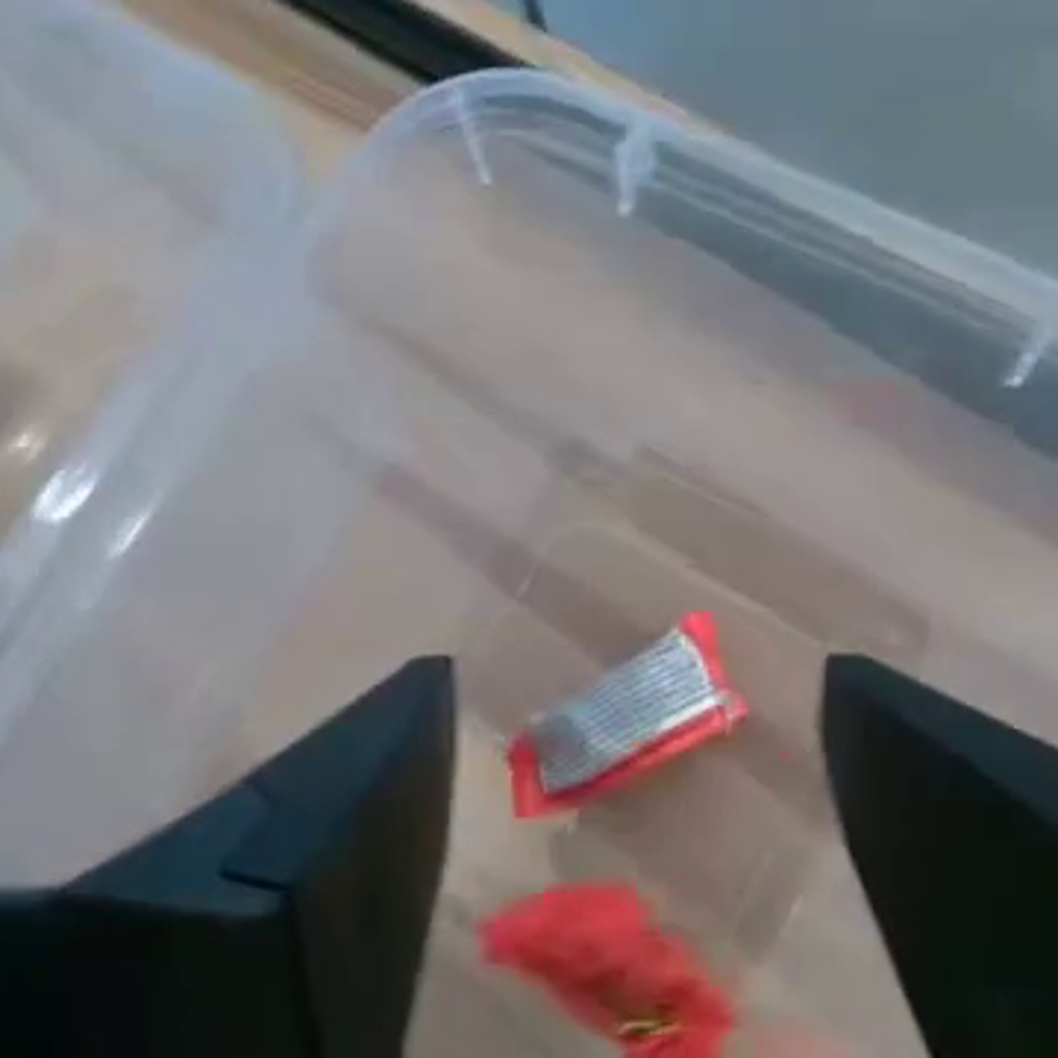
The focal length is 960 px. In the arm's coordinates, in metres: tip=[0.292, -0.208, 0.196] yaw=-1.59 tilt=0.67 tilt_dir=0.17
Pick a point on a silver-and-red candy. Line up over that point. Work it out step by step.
Silver-and-red candy: at (627, 715)
Going straight down, the gripper lands at: (693, 779)
Gap right in the picture ≈ -0.020 m
Gap up in the picture ≈ 0.020 m
Picture right, in the arm's axes = (cos(yaw), sin(yaw)) = (cos(-1.59), sin(-1.59)) = (-0.019, -1.000)
Picture up, in the arm's axes = (-sin(yaw), cos(yaw)) = (1.000, -0.019)
Move = gap right · picture right + gap up · picture up = -0.020 · (-0.019, -1.000) + 0.020 · (1.000, -0.019) = (0.020, 0.020) m
Goal = tip + move = (0.292, -0.208) + (0.020, 0.020) = (0.312, -0.188) m
Length of the move = √(0.020² + 0.020²) = 0.028 m
Lined up to begin with (within 0.02 m)? 0.028 ≥ 0.02, so no
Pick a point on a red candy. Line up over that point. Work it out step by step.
Red candy: at (589, 956)
Going straight down, the gripper lands at: (693, 779)
Gap right in the picture ≈ -0.033 m
Gap up in the picture ≈ -0.052 m
Picture right, in the arm's axes = (cos(yaw), sin(yaw)) = (cos(-1.59), sin(-1.59)) = (-0.019, -1.000)
Picture up, in the arm's axes = (-sin(yaw), cos(yaw)) = (1.000, -0.019)
Move = gap right · picture right + gap up · picture up = -0.033 · (-0.019, -1.000) + (-0.052) · (1.000, -0.019) = (-0.051, 0.034) m
Goal = tip + move = (0.292, -0.208) + (-0.051, 0.034) = (0.241, -0.174) m
Length of the move = √((-0.051)² + 0.034²) = 0.061 m
Lined up to begin with (within 0.02 m)? 0.061 ≥ 0.02, so no
